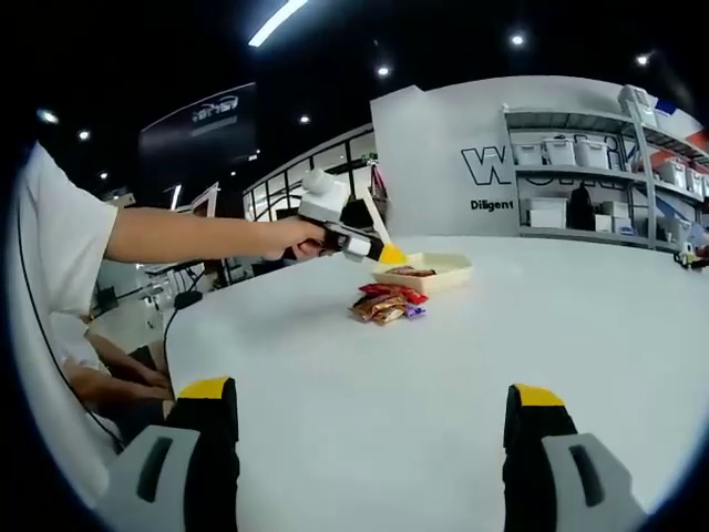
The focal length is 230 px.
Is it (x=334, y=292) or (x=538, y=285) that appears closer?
(x=538, y=285)

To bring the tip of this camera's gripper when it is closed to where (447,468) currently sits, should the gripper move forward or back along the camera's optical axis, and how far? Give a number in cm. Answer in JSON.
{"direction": "back", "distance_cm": 2.8}

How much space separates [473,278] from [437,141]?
8.605 feet

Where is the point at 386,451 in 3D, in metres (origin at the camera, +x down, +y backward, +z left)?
(0.112, -0.122, -0.012)

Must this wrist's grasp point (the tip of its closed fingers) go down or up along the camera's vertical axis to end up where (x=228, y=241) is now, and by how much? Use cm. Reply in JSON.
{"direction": "up", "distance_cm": 10.7}

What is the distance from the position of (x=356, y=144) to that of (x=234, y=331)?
3.92m

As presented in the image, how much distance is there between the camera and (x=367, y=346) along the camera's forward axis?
10.19 inches

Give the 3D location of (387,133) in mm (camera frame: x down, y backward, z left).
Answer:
(-1901, -2616, -254)

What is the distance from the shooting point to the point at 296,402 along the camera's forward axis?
0.577ft

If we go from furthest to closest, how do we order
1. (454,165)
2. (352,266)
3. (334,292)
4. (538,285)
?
(454,165)
(352,266)
(334,292)
(538,285)

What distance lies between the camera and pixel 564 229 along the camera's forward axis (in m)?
1.45

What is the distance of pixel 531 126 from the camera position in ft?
5.10

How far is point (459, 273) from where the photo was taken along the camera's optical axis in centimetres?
39.1

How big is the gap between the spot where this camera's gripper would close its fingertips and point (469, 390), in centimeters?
8.8

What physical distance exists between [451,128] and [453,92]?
51.8 centimetres

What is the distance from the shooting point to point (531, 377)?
0.15 m

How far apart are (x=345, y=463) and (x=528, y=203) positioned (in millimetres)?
2505

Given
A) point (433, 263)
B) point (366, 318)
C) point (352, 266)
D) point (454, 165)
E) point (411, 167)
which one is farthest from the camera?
point (411, 167)

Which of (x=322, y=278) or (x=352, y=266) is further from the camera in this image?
(x=352, y=266)

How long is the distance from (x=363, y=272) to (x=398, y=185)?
2.46m

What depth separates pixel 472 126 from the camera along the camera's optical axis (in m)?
2.10

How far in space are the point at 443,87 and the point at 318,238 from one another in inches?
121.79

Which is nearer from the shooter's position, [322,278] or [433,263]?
[433,263]

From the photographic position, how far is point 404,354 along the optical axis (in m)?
0.23

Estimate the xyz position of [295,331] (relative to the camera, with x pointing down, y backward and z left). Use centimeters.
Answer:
(7.5, -31.6, 10.3)

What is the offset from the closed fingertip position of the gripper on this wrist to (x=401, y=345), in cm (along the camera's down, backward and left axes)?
(1.8, -12.4, -2.6)

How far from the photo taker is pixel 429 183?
257.3 cm
